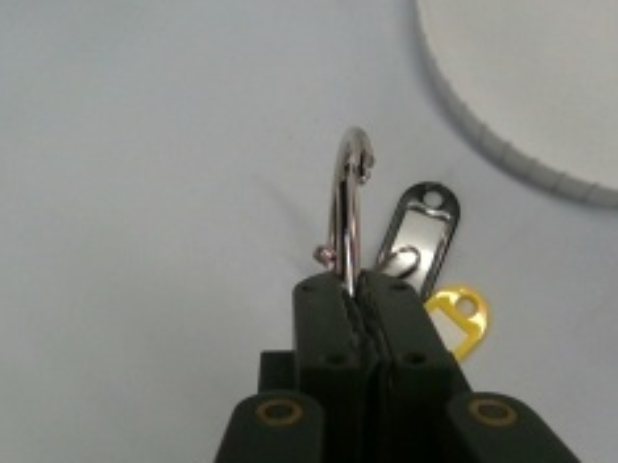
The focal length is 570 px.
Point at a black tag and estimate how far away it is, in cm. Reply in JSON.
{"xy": [419, 230], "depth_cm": 20.3}
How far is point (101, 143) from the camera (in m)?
0.24
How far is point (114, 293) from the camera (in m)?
0.23
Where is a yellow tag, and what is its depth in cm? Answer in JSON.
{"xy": [458, 316], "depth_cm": 19.6}
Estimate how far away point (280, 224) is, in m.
0.21
